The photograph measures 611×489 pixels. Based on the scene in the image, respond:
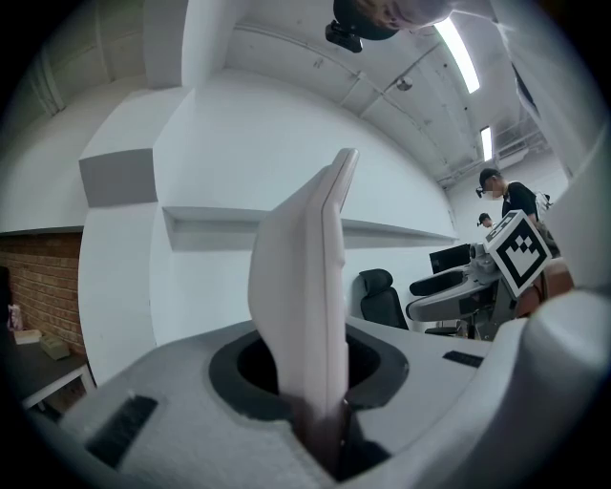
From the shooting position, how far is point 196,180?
50.6 cm

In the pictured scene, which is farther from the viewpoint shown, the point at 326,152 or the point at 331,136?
the point at 331,136

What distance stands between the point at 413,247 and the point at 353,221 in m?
1.17

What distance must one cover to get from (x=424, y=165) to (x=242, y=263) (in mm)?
4063

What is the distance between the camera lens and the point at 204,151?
1.799 ft

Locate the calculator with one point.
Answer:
(310,287)

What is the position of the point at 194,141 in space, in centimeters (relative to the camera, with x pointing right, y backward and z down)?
(-56.3, -53.0, -50.7)

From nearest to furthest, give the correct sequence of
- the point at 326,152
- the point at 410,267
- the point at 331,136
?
1. the point at 326,152
2. the point at 331,136
3. the point at 410,267

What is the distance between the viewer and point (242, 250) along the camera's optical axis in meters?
0.69

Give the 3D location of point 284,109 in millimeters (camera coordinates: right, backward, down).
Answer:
(-168, -910, -1069)

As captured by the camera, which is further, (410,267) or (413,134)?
(413,134)

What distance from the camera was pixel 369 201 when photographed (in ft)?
3.36

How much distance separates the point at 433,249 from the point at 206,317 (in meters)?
2.82

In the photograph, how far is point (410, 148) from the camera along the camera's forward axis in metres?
2.14

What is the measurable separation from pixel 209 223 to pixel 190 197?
186 millimetres

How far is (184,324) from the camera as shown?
0.48m

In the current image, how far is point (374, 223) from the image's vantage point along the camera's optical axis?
98.3 centimetres

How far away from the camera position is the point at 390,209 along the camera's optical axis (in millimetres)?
1149
